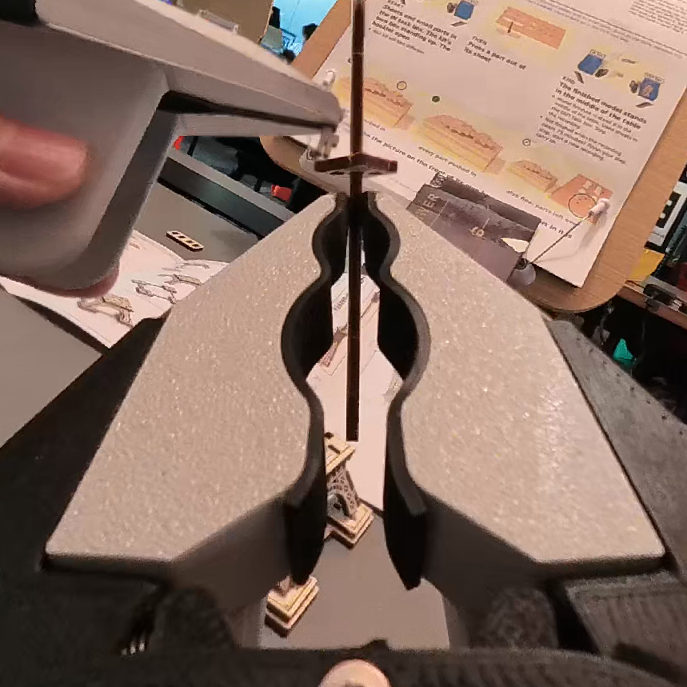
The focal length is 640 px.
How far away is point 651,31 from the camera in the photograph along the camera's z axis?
0.53 m

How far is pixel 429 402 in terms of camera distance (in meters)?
0.08

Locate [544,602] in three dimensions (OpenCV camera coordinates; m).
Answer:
(0.019, 0.023, 0.063)

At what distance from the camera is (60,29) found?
0.11 meters

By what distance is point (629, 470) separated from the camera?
0.245 ft

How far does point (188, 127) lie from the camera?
15.5 centimetres

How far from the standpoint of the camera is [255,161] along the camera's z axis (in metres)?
2.80

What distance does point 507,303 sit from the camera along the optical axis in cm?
9.8

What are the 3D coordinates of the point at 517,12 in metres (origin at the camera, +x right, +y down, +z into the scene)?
(0.158, -0.304, 0.545)

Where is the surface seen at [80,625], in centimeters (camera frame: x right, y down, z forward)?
(-2.4, 2.4, 6.3)

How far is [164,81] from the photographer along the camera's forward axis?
0.12 metres

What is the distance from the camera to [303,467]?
0.07 m
